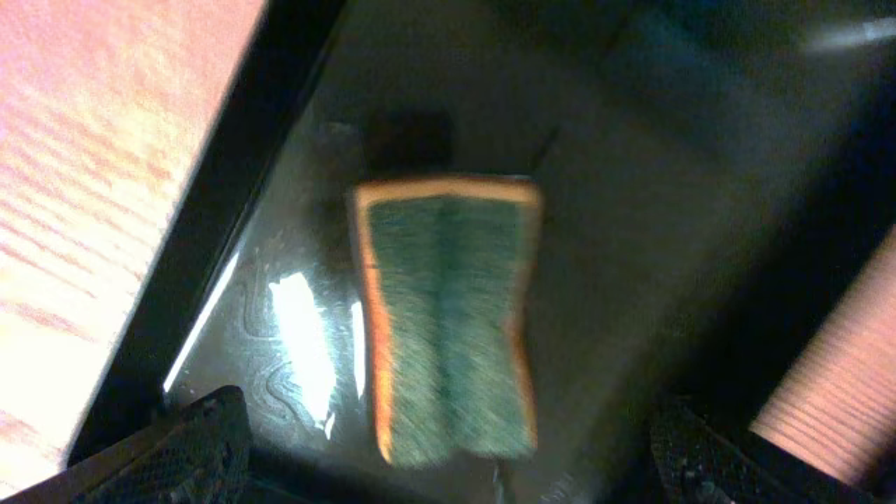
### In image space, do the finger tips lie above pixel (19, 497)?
Yes.

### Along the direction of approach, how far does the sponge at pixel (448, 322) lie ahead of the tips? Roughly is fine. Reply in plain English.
The gripper's remaining advance to be level with the sponge at pixel (448, 322) is 0.04 meters.

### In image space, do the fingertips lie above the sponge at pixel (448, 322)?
No.

